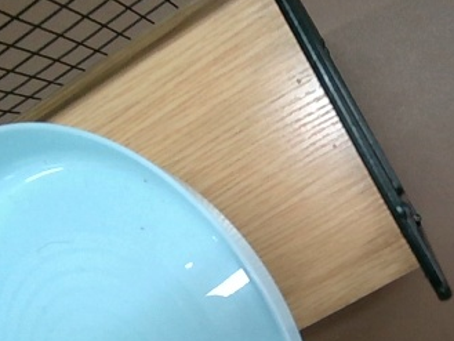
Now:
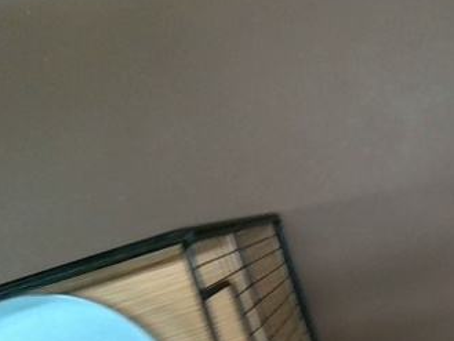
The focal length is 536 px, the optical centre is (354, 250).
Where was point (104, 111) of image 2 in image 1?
out of view
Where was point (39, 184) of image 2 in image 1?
[21, 81]
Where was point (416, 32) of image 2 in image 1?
out of view
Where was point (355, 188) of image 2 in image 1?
out of view
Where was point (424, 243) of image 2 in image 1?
out of view
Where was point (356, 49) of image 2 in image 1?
out of view
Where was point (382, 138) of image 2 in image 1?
out of view
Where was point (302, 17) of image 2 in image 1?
out of view
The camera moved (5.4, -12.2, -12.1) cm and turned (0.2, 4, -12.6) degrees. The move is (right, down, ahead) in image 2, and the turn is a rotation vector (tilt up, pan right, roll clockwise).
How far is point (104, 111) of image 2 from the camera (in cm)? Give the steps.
Match in image 1: out of view, so can't triangulate
Estimated depth ~ 50.4 cm
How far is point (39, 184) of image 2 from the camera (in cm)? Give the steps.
Match in image 1: (21, 81)
Lens distortion: small
With the camera's turn undone = (21, 81) rotated by (-0.2, -4, 12.6) degrees = (15, 0)
Parallax in y = 0 - 184 = -184 px
Pixels from centre = 0 - 250 = -250 px
Depth = (focal length * move down - pixels from centre * move ahead) / parallax = (536 * (-12.2) - (-250) * (-12.1)) / (-184) = (-6539.2 - 3025) / (-184) = -9564.2 / (-184) = 52.0 cm
